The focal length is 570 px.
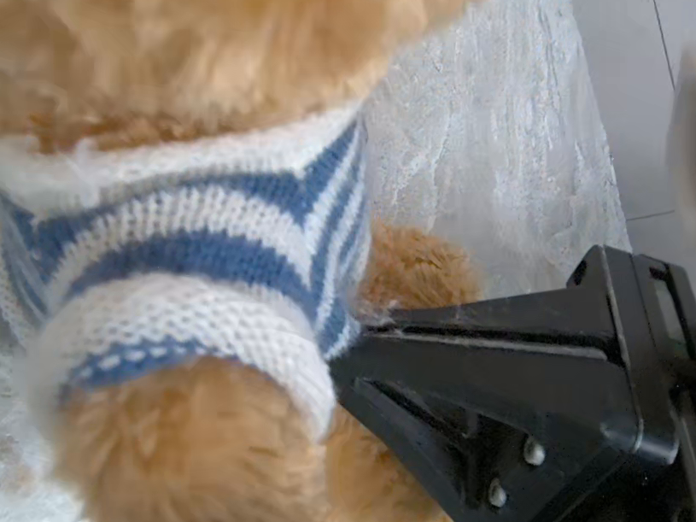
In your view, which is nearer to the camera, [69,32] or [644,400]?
[69,32]

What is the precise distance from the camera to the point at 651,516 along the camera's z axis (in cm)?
14.2

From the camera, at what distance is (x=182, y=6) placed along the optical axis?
0.066 meters

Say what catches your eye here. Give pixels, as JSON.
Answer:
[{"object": "sleeve", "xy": [189, 340]}]

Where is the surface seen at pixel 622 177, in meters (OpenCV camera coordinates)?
(0.277, -0.079, 0.637)

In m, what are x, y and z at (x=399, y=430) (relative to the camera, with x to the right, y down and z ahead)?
(0.013, 0.046, 0.168)

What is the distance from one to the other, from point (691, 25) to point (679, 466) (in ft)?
1.801

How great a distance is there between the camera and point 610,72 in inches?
24.32

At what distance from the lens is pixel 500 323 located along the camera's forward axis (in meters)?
0.159

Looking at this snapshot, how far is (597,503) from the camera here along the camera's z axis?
0.492ft

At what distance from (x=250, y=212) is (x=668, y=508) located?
0.119 metres

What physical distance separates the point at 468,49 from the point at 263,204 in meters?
0.360

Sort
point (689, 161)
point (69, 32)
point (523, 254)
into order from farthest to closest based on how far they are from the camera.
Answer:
1. point (523, 254)
2. point (689, 161)
3. point (69, 32)

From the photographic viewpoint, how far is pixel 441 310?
0.540ft

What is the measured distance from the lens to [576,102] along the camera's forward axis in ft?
1.763

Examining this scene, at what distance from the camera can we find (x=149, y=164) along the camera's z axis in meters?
0.079

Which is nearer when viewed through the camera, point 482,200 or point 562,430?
point 562,430
